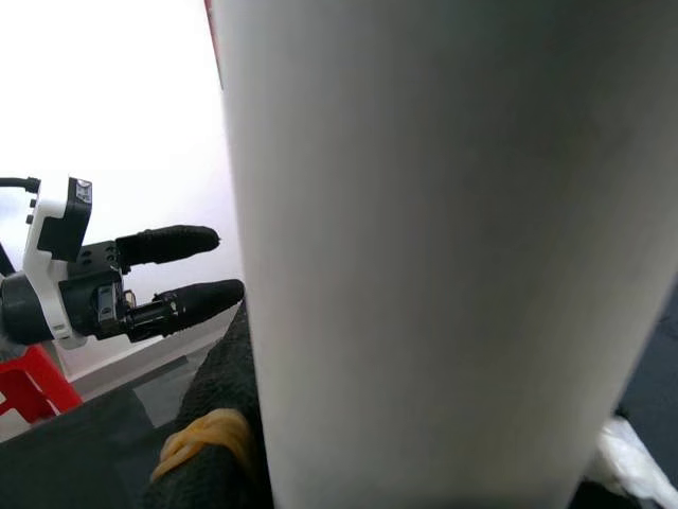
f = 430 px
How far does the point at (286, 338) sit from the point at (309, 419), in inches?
~0.5 in.
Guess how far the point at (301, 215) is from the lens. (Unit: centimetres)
~6.1 cm.
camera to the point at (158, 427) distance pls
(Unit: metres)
~0.298 m.
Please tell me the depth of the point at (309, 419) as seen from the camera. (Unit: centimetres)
~6.2 cm.
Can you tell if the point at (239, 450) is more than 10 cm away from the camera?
No.
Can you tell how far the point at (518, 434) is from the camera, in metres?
~0.063 m.
